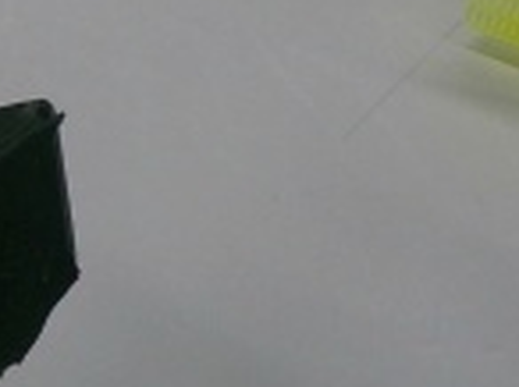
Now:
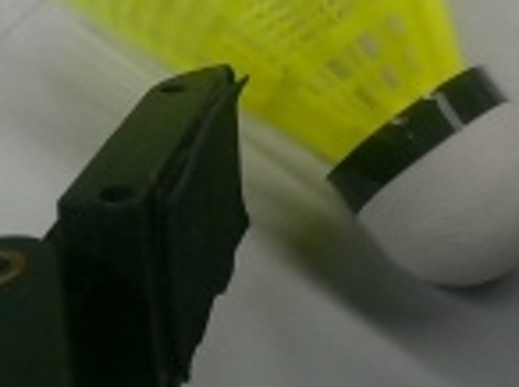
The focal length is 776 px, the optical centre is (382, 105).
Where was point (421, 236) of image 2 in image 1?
out of view
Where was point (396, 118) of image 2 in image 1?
out of view
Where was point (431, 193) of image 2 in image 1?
out of view
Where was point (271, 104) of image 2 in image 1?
out of view
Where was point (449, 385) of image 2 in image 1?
out of view
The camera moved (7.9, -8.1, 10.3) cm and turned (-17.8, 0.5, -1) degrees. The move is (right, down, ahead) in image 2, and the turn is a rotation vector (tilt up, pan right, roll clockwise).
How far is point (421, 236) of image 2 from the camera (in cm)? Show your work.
In image 1: out of view, so can't triangulate
Depth by eye ~ 9.9 cm
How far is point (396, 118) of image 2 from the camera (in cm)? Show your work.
In image 1: out of view, so can't triangulate
Depth by eye ~ 9.8 cm
